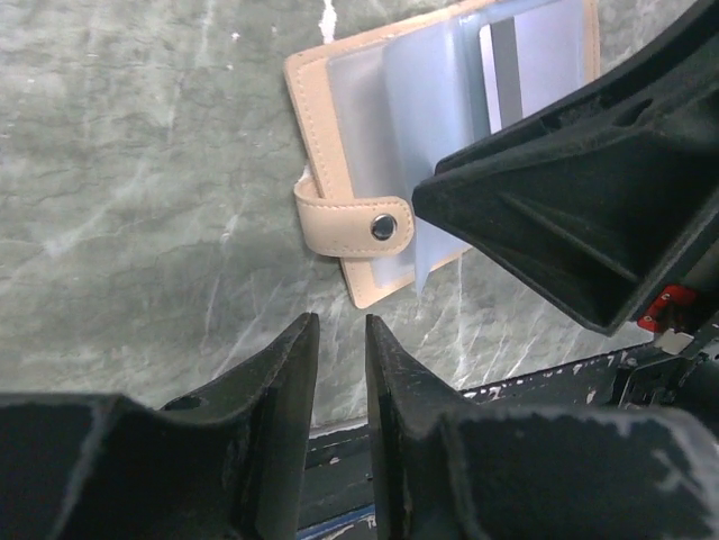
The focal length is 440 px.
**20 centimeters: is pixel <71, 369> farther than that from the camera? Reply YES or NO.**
NO.

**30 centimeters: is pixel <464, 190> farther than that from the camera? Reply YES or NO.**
NO.

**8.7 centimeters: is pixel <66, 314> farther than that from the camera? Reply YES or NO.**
YES.

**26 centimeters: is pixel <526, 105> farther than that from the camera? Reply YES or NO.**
NO.

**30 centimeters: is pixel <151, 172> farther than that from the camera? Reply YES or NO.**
NO.

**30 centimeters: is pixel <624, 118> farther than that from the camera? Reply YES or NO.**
NO.

